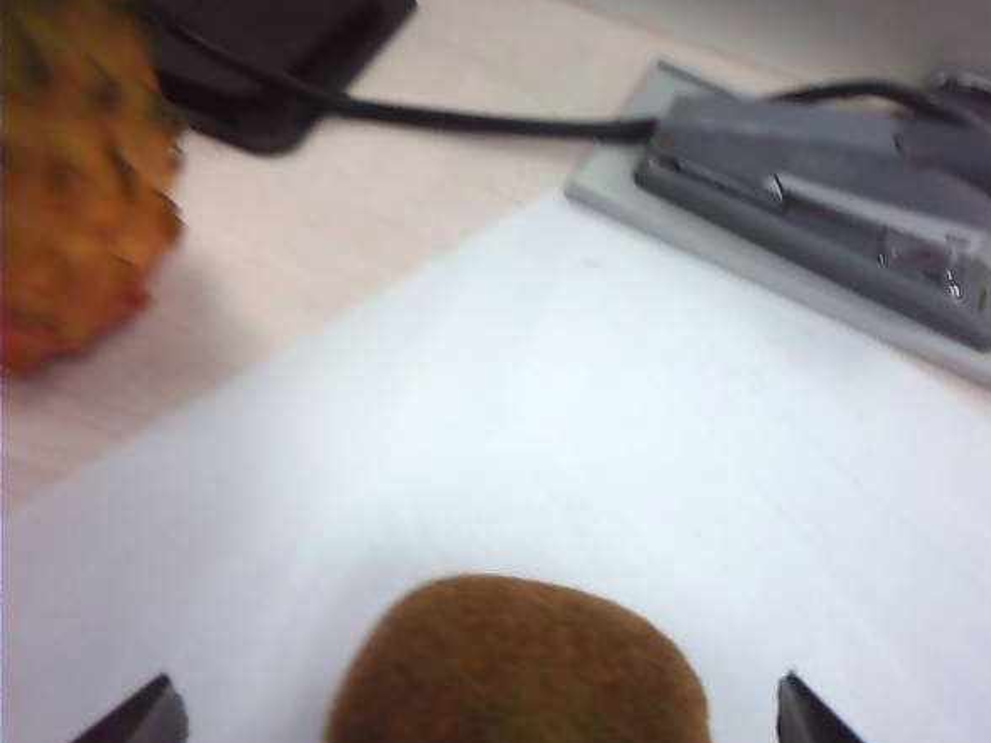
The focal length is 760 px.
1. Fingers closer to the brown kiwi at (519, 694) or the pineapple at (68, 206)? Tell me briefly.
Closest is the brown kiwi.
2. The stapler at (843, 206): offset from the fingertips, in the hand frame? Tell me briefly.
0.102 m right, 0.000 m up and 0.187 m forward.
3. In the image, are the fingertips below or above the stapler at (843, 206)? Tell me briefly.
The fingertips appear below the stapler at (843, 206) in the image.
